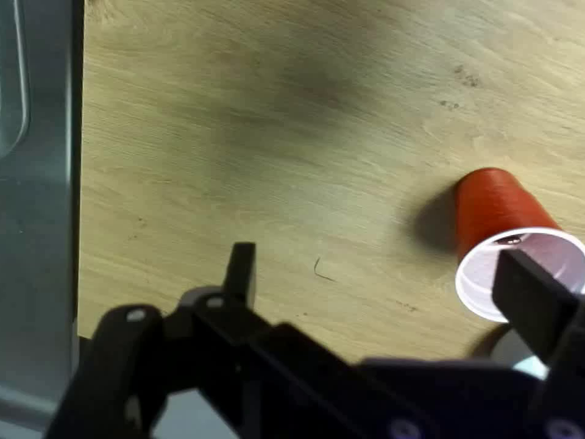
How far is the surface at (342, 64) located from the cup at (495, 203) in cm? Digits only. 17.5
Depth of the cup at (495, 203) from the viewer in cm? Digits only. 37.1
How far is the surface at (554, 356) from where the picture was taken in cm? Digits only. 9.2
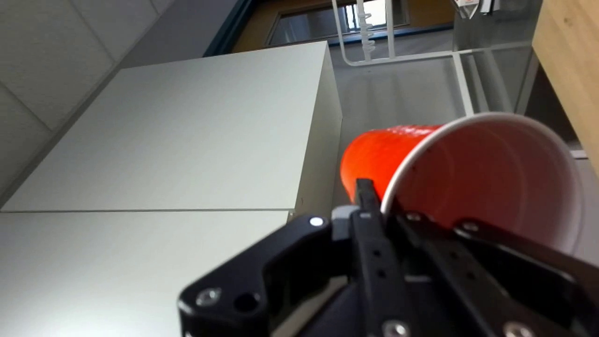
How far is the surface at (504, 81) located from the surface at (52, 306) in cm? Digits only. 110.7
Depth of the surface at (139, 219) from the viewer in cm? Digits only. 69.2
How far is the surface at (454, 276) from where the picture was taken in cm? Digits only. 8.9
